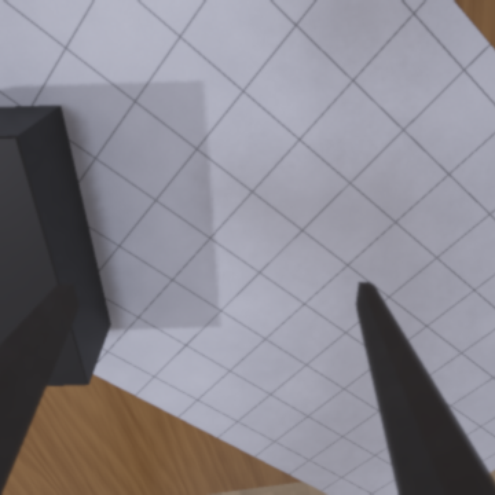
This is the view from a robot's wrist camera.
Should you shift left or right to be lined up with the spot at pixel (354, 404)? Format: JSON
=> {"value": "right"}
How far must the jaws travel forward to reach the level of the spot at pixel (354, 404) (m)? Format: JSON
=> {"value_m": 0.121}
